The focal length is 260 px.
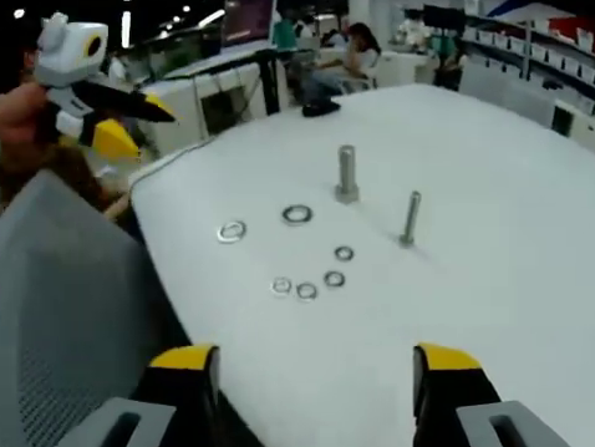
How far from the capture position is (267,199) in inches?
13.75

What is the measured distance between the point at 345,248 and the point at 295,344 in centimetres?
11.2

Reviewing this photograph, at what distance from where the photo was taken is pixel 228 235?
300 mm

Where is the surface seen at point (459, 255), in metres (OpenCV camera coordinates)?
(0.164, 0.032, 0.230)

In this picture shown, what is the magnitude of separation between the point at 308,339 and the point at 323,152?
338 millimetres

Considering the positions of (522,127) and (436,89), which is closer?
(522,127)

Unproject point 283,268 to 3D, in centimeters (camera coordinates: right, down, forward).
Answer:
(-1.4, 4.3, 25.1)

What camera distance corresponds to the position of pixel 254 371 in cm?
17.1

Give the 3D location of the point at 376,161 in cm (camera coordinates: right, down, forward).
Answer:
(12.7, -10.1, 40.6)

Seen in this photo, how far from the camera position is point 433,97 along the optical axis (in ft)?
2.613

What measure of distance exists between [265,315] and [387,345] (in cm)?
10.1

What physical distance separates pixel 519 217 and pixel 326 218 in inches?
10.36

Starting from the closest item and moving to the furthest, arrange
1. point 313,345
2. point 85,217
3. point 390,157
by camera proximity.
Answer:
point 313,345 → point 85,217 → point 390,157

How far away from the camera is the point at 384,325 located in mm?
188

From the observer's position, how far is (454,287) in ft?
0.666

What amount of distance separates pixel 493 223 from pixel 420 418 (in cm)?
28.4

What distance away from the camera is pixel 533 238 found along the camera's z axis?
227mm

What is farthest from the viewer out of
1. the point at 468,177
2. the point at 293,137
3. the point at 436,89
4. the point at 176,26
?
the point at 176,26

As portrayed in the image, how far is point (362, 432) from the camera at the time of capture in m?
0.126

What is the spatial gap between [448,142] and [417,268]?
0.359m

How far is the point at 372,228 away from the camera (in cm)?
28.0

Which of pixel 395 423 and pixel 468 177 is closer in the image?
pixel 395 423

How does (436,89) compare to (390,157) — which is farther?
(436,89)
